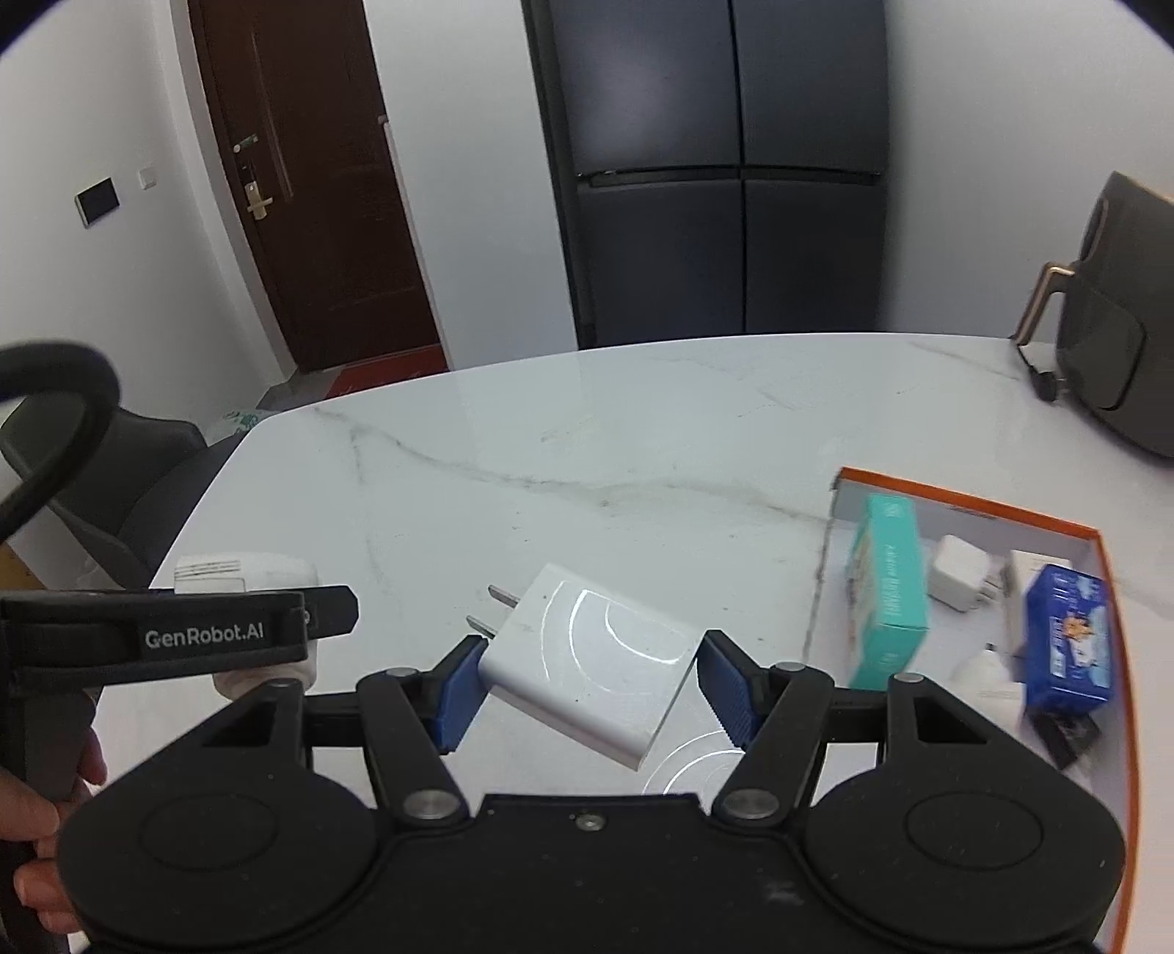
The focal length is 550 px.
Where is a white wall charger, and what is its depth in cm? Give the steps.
Location: (593, 672)
Endpoints: (506, 619), (672, 702)
Apparent span = √((672 − 506)² + (702 − 619)²) = 186 px
Real span ≈ 4.4 cm
Depth = focal length × real span / apparent span = 550 × 4.4 / 186 = 13.0 cm
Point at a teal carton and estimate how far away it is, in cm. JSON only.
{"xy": [887, 588], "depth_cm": 26.0}
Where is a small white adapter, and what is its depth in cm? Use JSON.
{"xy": [957, 573], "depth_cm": 30.5}
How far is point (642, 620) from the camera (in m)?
0.131
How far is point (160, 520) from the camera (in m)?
0.985
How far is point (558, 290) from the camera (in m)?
1.275
